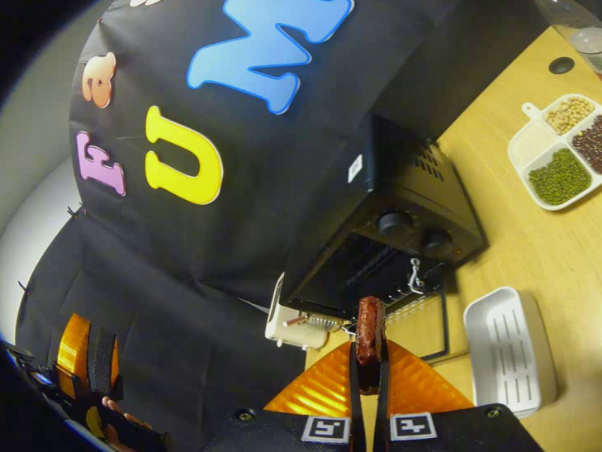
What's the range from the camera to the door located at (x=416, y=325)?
Along the camera's viewing axis, the door located at (x=416, y=325) is 33.0 cm out.
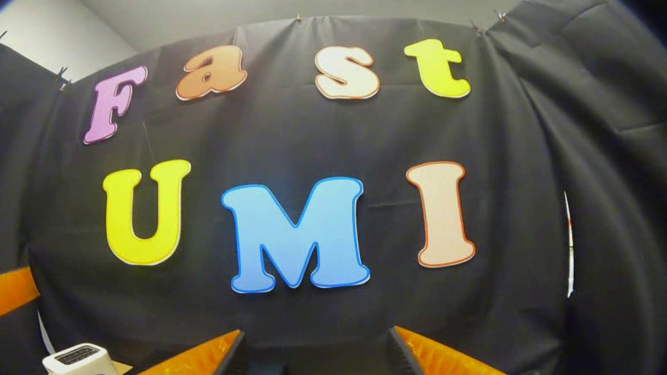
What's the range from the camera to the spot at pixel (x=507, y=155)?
Along the camera's viewing axis, the spot at pixel (x=507, y=155) is 67.2 cm out.
